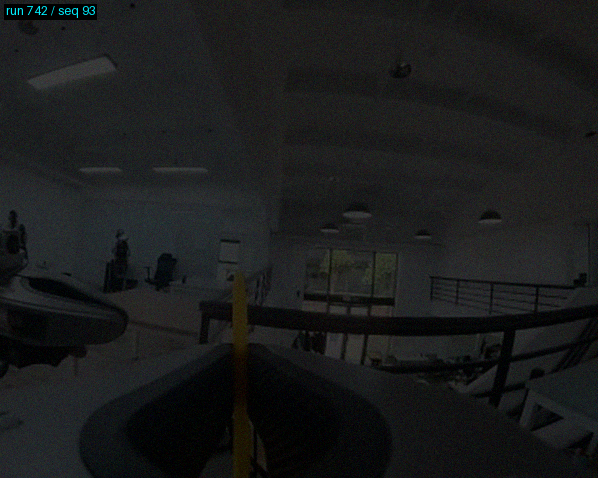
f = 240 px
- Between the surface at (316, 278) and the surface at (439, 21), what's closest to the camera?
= surface at (439, 21)
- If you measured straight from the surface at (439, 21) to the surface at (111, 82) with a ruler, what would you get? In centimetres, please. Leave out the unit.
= 438
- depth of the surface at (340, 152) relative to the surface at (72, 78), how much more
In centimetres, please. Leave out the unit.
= 366
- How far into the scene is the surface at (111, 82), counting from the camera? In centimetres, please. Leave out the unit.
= 260
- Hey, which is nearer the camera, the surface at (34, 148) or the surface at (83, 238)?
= surface at (34, 148)
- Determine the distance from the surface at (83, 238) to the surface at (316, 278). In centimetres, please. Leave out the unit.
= 615
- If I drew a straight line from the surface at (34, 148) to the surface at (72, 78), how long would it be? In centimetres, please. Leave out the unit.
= 415
